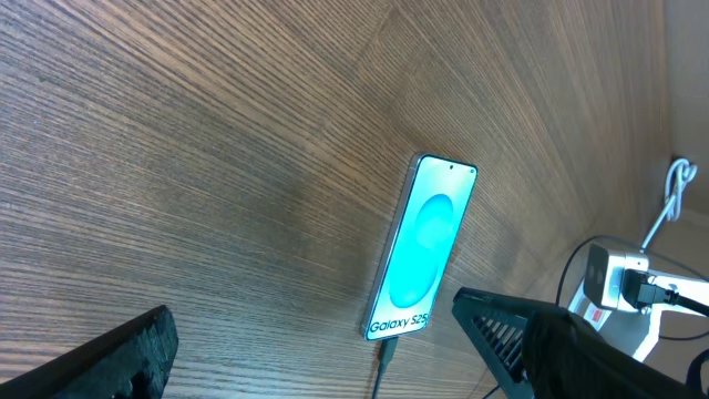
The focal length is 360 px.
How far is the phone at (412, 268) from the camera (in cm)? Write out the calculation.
Real span ≈ 14.2 cm
Opposite edges: (392, 335), (446, 160)
Span in pixels = √((446 - 392)² + (335 - 160)²) = 183 px
Depth = focal length × real span / span in pixels = 360 × 14.2 / 183 = 27.9 cm
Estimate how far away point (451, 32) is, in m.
0.23
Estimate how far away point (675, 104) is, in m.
0.55
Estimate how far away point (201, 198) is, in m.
0.17
